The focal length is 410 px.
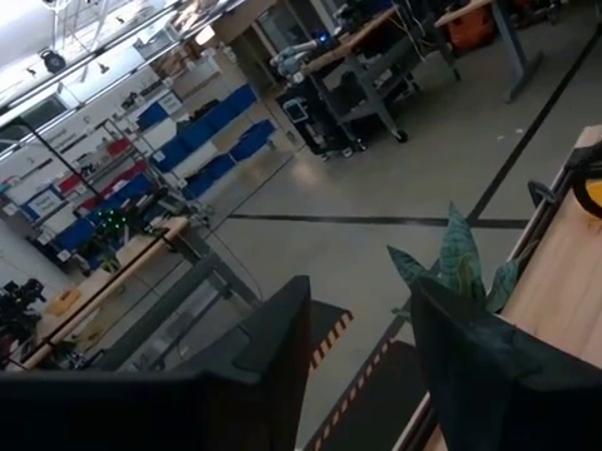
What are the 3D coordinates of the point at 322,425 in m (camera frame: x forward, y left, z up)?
(1.771, -0.098, -0.882)

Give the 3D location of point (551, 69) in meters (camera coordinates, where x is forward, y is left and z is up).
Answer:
(3.198, -2.074, 1.297)

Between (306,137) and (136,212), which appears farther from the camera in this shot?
(306,137)

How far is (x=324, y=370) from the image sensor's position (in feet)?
6.751

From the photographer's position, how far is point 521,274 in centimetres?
65.2

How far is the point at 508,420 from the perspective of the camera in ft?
0.193

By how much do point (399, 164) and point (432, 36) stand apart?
5.306ft

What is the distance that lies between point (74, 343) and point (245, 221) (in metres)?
2.676

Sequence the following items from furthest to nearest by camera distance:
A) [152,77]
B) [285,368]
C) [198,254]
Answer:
[152,77] → [198,254] → [285,368]

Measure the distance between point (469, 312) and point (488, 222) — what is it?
93.07 inches

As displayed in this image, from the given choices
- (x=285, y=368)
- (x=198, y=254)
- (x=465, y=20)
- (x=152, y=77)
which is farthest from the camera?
(x=465, y=20)

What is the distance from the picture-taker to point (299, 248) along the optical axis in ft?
10.888

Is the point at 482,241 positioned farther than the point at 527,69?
No

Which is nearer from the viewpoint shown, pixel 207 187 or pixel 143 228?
pixel 143 228

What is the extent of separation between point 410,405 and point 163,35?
10.558 feet

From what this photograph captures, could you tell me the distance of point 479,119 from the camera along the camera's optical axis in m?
3.228

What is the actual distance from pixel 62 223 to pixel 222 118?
146.5cm

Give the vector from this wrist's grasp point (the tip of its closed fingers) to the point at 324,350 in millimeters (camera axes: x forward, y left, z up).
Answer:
(2046, -108, -646)

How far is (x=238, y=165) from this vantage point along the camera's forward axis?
353.7 cm

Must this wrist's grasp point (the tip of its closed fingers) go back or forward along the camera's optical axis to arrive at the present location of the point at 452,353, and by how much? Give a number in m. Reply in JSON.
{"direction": "back", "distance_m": 0.031}

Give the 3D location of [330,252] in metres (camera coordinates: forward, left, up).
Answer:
(2.984, -0.221, -0.199)

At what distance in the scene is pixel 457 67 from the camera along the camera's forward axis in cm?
451.3

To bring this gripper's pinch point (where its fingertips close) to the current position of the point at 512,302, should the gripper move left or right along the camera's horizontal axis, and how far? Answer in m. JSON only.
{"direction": "right", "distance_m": 0.319}

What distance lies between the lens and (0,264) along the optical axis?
3094 mm

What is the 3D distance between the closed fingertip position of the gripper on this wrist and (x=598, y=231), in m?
0.691

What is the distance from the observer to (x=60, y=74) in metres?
3.062

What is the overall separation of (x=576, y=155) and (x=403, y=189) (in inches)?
91.67
